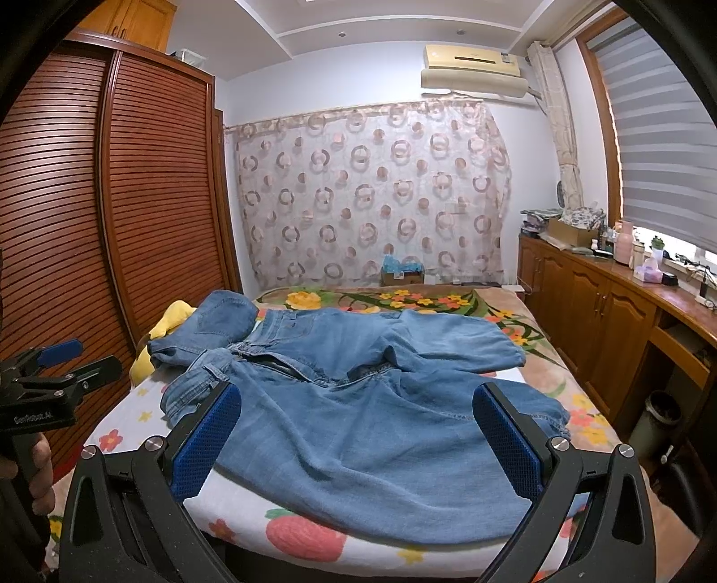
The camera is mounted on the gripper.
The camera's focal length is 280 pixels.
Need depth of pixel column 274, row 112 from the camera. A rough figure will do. 188 cm, roughly.
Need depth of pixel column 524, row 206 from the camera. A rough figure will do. 186 cm, roughly.
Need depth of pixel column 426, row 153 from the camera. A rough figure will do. 186 cm, roughly.
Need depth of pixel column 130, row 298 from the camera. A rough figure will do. 80 cm, roughly.
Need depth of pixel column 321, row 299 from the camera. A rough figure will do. 148 cm, roughly.
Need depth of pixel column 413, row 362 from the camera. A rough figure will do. 42 cm, roughly.
